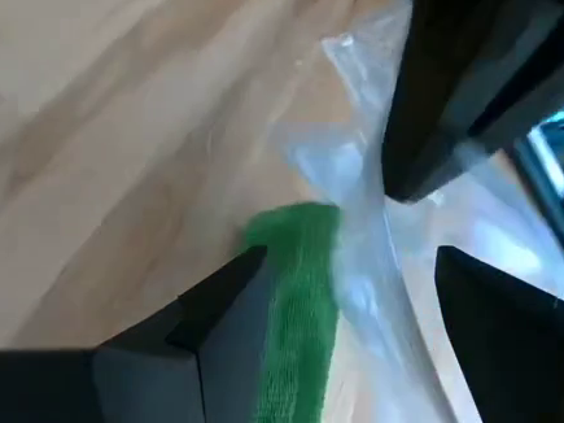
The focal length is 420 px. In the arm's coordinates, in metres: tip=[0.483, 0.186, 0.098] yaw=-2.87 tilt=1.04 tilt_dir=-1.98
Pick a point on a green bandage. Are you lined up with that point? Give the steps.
Green bandage: pixel (298, 296)
Where the gripper would land if lowered straight down: (159, 297)
Error right in the image ≈ 0.044 m
Error up in the image ≈ 0.001 m
Image right, in the arm's axes = (cos(yaw), sin(yaw)) = (cos(-2.87), sin(-2.87)) = (-0.963, -0.268)
Image up, in the arm's axes = (-sin(yaw), cos(yaw)) = (0.268, -0.963)
Move = error right × image right + error up × image up = 0.044 × (-0.963, -0.268) + 0.001 × (0.268, -0.963) = (-0.042, -0.013) m
Target = tip + move = (0.483, 0.186) + (-0.042, -0.013) = (0.441, 0.173) m
Length of the move = √((-0.042)² + (-0.013)²) = 0.044 m
Lined up (within 0.02 m)? 0.044 ≥ 0.02, so no
